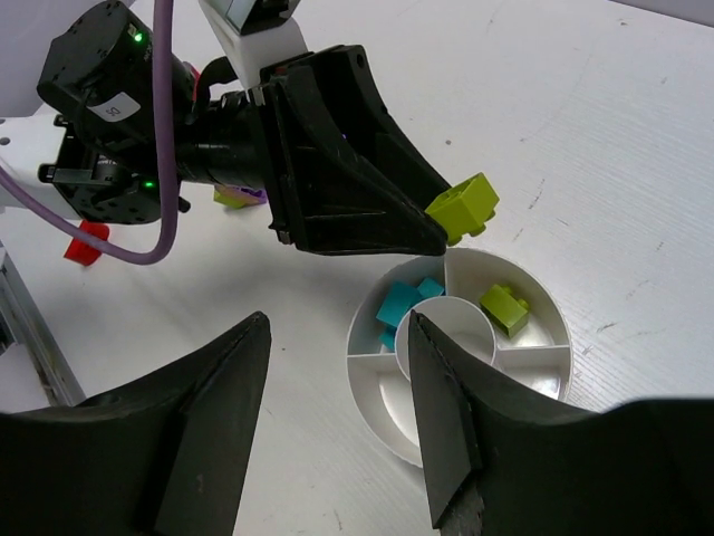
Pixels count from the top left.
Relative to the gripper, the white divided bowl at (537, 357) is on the right.
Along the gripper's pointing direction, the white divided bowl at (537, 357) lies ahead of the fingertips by 5.3 centimetres.
